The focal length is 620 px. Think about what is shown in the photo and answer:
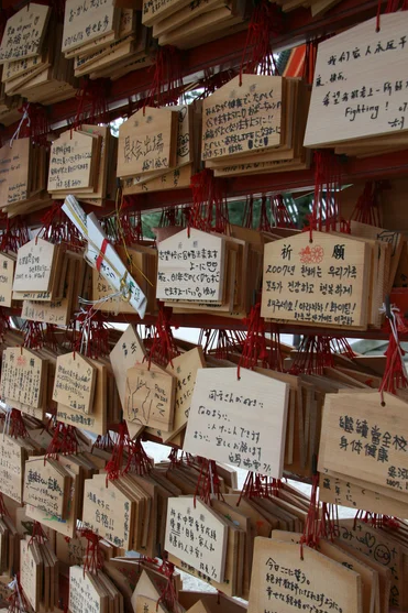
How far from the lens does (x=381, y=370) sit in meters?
1.18

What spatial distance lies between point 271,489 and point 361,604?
38cm

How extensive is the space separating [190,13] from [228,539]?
3.21ft

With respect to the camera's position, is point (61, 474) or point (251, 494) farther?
point (61, 474)

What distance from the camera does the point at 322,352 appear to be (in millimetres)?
1156

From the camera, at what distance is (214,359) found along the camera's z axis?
122 centimetres

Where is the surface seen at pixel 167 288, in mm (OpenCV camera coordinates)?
(-71, -34, 1209)

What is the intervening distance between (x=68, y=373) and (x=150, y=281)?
33 centimetres

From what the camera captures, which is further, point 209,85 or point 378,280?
point 209,85

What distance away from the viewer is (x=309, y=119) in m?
0.94

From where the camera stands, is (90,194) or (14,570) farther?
(14,570)

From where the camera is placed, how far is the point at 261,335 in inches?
43.7

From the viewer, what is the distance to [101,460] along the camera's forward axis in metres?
1.62

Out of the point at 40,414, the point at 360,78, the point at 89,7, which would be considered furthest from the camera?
the point at 40,414

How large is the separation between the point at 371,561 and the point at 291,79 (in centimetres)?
80

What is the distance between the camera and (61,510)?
1.57 metres

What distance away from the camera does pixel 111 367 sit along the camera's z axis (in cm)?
143

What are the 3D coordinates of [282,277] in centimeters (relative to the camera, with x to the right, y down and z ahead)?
(13, -5, 100)

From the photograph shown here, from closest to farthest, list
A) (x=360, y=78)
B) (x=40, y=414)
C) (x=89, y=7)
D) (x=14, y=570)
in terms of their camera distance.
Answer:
1. (x=360, y=78)
2. (x=89, y=7)
3. (x=40, y=414)
4. (x=14, y=570)

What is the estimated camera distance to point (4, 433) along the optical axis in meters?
1.86

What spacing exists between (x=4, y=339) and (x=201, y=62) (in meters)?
1.08

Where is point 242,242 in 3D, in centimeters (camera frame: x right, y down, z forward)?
(7, -11, 111)

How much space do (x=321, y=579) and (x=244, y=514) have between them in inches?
8.6
